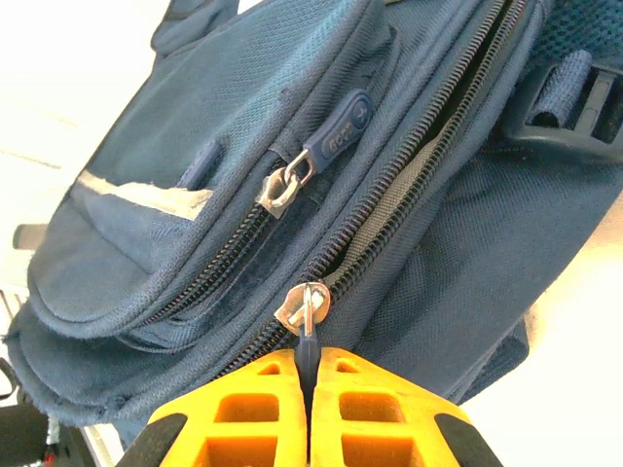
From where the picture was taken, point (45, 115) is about 0.54 m away.
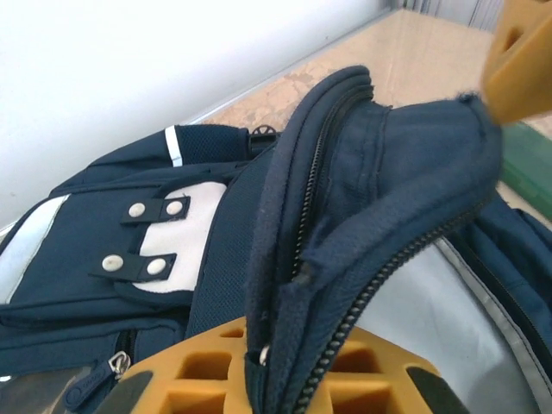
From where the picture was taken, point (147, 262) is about 0.24 m away.
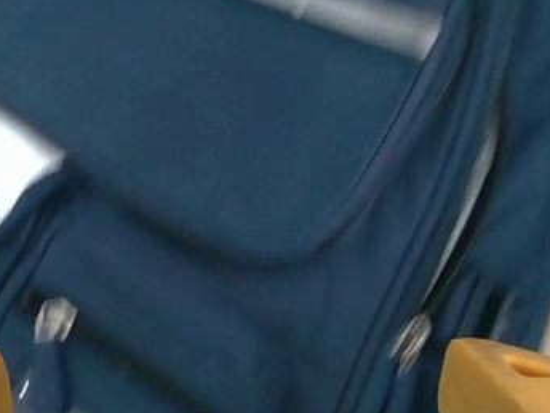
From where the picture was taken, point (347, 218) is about 0.21 m away.
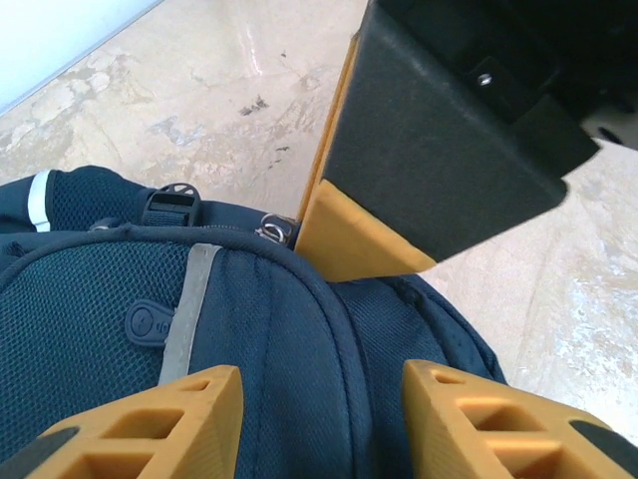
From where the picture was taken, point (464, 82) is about 0.07 m away.
